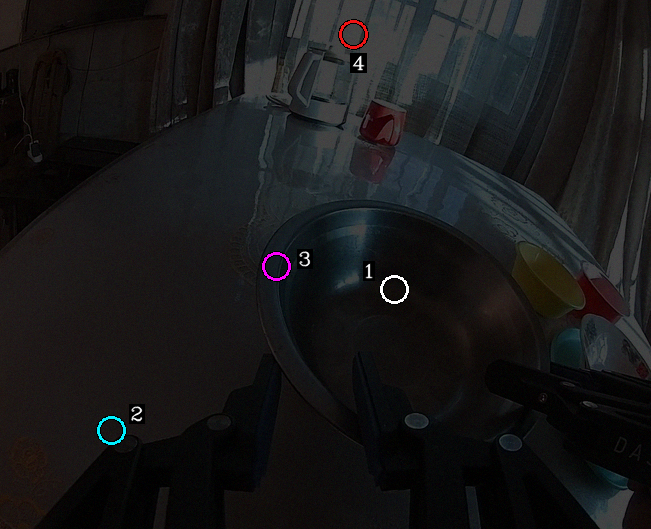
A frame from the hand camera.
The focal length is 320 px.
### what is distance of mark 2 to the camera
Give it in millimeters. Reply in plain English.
117 millimeters or so.

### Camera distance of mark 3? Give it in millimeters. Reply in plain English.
About 151 millimeters from the camera.

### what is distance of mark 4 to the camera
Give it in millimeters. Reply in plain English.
It's roughly 914 millimeters from the lens.

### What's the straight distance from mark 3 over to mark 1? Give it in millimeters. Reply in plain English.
Looks like 105 millimeters.

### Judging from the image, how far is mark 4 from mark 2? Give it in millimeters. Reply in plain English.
Best guess: 1231 millimeters.

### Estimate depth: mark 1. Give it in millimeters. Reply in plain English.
Estimated at 224 millimeters.

